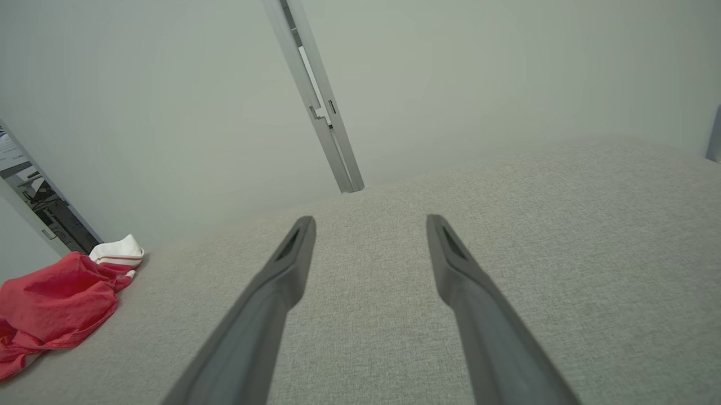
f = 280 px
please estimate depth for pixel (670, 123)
About 658 millimetres
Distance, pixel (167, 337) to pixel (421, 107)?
About 667 millimetres
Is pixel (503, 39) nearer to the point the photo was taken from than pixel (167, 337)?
No
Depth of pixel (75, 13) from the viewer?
About 663 millimetres
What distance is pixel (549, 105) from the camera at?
About 670 millimetres
